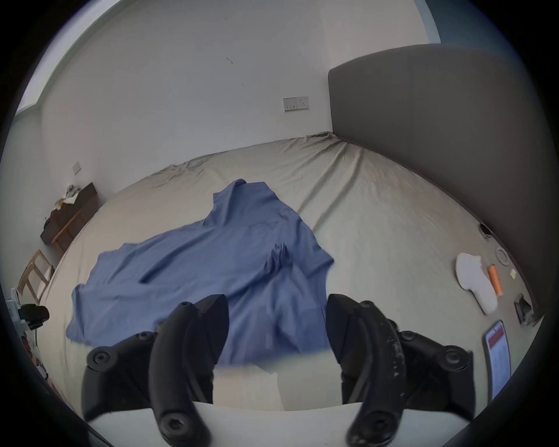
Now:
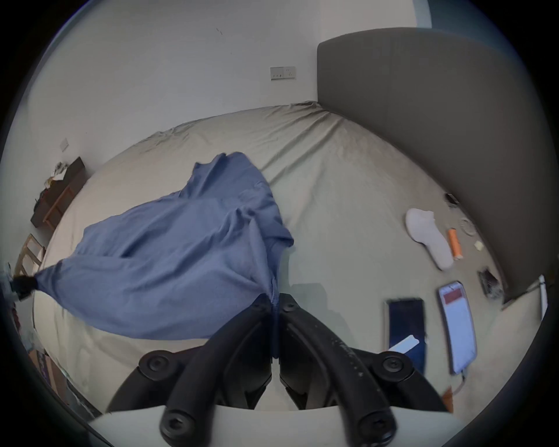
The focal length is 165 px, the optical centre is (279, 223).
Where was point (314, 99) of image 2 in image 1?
[329, 129]
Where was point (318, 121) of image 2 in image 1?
[341, 154]
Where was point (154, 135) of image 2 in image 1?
[167, 168]
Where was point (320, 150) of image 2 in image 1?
[353, 189]
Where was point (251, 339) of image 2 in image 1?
on the gripper
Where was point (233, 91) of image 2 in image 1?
[246, 124]
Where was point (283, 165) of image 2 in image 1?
[317, 211]
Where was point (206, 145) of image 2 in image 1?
[224, 183]
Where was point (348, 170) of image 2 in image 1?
[388, 212]
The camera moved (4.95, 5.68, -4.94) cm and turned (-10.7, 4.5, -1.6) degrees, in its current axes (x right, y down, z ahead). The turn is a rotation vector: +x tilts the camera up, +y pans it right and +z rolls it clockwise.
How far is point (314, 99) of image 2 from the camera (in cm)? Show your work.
Match in image 1: (329, 129)
Lens distortion: too large to triangulate
Depth ≈ 102.6 cm
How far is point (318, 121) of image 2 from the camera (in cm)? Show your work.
Match in image 1: (341, 154)
Lens distortion: too large to triangulate
Depth ≈ 67.3 cm
